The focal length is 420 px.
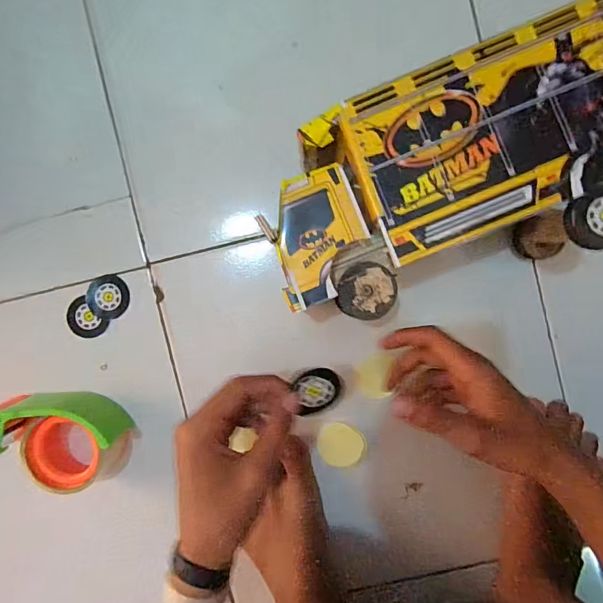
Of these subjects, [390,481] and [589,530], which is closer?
[589,530]

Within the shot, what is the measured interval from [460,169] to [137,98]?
363 millimetres

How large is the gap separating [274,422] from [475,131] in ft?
0.865

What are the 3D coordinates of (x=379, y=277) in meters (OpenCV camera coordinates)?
(0.065, -0.020, 0.351)

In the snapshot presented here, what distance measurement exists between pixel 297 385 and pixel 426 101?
0.779 feet

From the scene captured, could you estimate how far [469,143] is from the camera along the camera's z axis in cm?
31.7

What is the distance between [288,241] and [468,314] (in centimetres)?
22.6

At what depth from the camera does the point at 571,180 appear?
0.314 meters

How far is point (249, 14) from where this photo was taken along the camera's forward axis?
50.5 cm

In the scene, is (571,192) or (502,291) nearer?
(571,192)

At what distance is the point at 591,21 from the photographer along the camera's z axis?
314 millimetres

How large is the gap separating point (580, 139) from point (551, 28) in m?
0.086

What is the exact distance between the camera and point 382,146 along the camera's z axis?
1.057ft

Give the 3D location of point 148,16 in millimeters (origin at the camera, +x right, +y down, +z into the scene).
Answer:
(-169, -314, 466)

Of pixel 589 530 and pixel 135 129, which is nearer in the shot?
pixel 589 530

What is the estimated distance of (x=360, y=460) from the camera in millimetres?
455

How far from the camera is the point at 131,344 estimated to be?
47.9 centimetres

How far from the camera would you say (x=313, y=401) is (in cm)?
33.6

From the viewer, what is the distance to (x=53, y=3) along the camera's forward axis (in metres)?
0.513

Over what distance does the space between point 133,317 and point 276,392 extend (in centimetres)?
23.0

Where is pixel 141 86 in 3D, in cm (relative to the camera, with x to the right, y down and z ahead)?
(-17.9, -24.2, 47.4)
